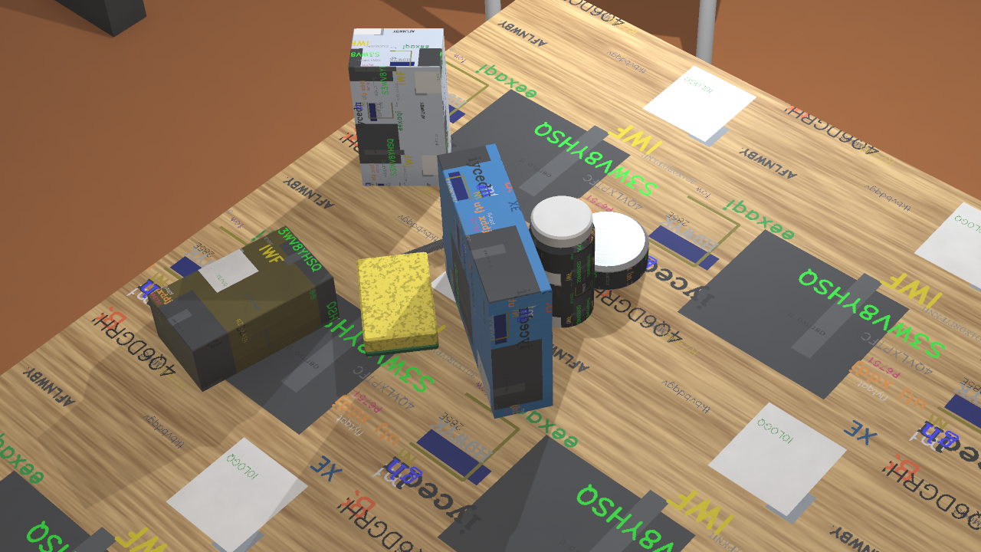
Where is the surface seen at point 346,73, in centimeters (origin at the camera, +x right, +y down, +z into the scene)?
(-26.5, -37.1, 304.1)

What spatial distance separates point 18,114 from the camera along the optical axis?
2993mm

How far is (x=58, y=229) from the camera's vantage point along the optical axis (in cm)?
278.8

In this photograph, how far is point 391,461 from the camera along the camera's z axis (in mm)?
1536

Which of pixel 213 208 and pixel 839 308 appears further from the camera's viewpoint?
pixel 213 208

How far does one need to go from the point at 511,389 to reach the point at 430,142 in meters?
0.33

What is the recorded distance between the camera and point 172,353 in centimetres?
163.2

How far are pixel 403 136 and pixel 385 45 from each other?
10.0 centimetres

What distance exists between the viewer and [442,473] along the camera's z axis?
1525 mm

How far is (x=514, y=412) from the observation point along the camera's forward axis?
5.135ft

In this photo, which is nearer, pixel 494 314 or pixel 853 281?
pixel 494 314

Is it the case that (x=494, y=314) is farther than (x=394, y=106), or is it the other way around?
(x=394, y=106)

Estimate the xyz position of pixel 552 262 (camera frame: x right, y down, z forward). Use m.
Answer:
(0.058, -0.013, 1.567)

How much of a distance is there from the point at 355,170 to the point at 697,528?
1.897ft

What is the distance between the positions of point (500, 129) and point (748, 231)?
30.6cm

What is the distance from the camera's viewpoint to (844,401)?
1.57 m

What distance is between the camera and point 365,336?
160.7 centimetres
